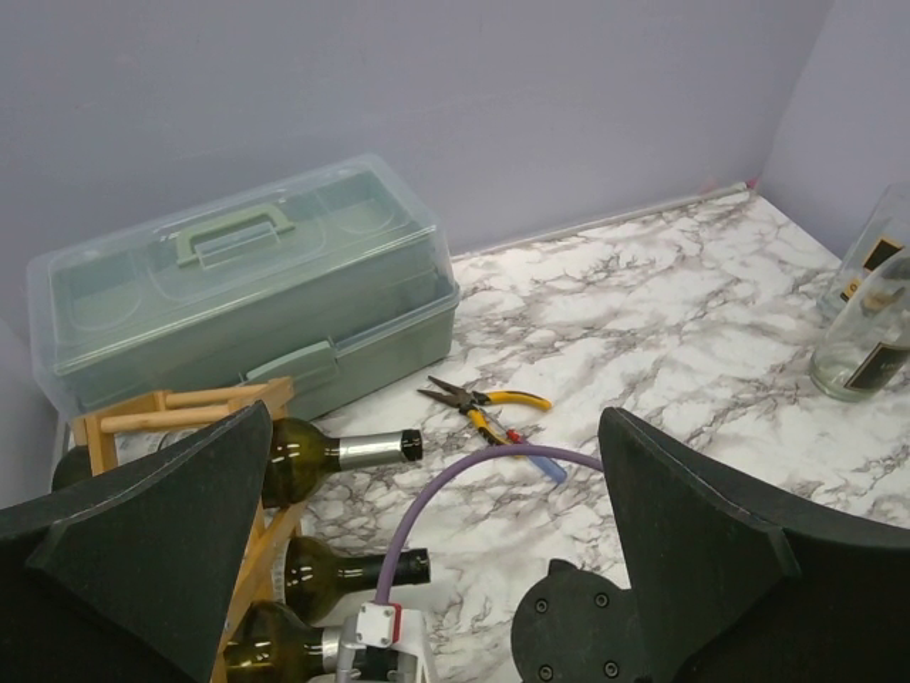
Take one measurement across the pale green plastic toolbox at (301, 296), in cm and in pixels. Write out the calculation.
Real size ≈ 40.6 cm
Edges: (37, 379), (446, 252)
Size in the image = sqrt((446 - 37)^2 + (379 - 252)^2) = 428 px
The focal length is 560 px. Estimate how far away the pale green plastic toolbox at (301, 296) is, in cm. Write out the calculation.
Depth = focal length * real size / size in the image = 560 * 40.6 / 428 = 53.1 cm
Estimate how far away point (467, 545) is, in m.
0.57
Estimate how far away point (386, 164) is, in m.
0.68
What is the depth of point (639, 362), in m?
0.73
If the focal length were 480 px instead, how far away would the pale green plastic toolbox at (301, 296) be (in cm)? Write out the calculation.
Depth = focal length * real size / size in the image = 480 * 40.6 / 428 = 45.5 cm
